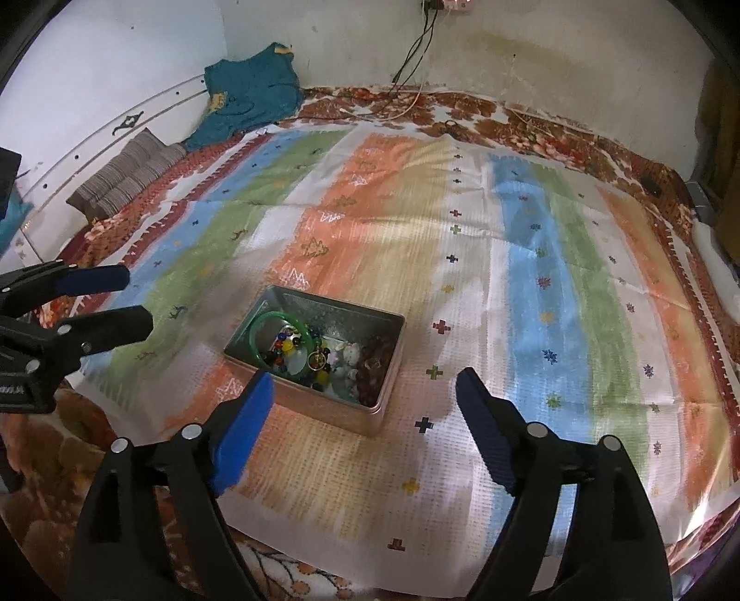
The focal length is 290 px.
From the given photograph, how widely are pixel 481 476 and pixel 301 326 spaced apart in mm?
230

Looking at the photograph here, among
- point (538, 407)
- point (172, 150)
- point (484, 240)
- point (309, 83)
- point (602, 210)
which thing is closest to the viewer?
point (538, 407)

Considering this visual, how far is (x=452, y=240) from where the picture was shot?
0.392 meters

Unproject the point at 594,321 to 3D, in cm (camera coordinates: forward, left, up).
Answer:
(30.3, -31.1, -2.6)

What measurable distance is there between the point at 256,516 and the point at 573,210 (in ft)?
2.315

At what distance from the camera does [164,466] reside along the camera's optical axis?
0.172ft

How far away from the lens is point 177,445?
61 millimetres

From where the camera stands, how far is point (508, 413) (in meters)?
0.081

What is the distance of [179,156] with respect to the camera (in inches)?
25.91

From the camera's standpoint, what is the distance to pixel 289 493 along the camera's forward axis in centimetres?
18.9

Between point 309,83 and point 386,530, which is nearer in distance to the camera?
point 386,530

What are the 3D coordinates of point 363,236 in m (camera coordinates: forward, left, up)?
(0.404, 0.008, 0.095)

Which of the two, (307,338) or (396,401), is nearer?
(396,401)

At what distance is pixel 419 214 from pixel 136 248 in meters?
0.536

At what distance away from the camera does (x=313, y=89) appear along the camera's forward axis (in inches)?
35.17

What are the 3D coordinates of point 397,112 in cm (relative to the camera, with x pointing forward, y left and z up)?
(74.9, -8.6, 60.0)

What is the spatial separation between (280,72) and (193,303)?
1052 millimetres

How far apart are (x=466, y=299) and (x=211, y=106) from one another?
3.738 ft

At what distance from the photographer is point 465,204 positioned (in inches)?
17.64

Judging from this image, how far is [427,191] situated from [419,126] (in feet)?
1.248

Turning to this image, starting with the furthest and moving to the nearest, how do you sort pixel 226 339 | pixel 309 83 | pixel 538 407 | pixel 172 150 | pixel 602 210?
pixel 309 83 → pixel 172 150 → pixel 602 210 → pixel 226 339 → pixel 538 407

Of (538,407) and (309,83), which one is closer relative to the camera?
(538,407)

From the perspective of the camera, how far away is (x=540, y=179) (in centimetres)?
53.3
